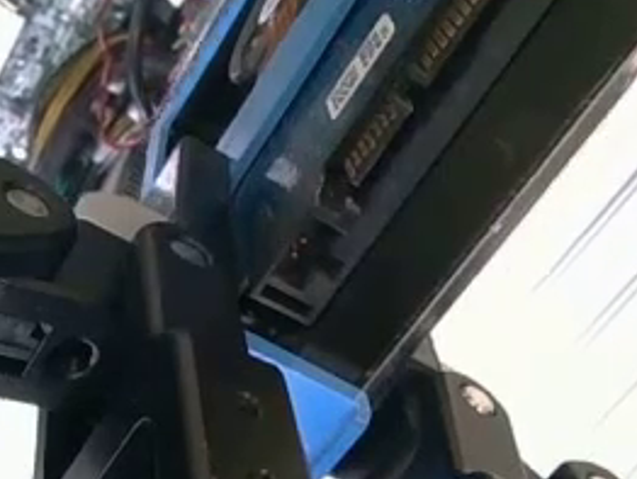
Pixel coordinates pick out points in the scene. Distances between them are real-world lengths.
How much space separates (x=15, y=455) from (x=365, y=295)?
26.1 centimetres

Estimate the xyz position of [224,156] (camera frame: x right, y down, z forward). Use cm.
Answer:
(-1.5, -1.3, 14.8)

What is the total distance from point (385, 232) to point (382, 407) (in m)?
0.025

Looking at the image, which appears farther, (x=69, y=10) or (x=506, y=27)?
(x=69, y=10)

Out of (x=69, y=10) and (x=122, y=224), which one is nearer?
(x=122, y=224)

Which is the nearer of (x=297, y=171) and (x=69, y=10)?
(x=297, y=171)

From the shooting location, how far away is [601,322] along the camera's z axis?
0.514 meters

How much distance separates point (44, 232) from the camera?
10.0 centimetres

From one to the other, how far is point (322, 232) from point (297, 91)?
2.9 cm

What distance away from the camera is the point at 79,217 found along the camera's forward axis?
4.50 inches

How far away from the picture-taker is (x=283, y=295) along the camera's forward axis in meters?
0.120

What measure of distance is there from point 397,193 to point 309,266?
0.046 feet

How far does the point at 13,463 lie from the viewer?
343 millimetres

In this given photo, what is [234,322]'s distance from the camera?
102 millimetres

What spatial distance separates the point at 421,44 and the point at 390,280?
2.8cm

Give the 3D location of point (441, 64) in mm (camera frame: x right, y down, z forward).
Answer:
(14, -20, 113)

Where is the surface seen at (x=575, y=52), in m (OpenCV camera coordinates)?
(0.028, -0.021, 0.110)

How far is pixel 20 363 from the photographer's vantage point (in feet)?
0.334

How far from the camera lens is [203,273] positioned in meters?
0.108

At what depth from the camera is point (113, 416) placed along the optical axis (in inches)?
3.81
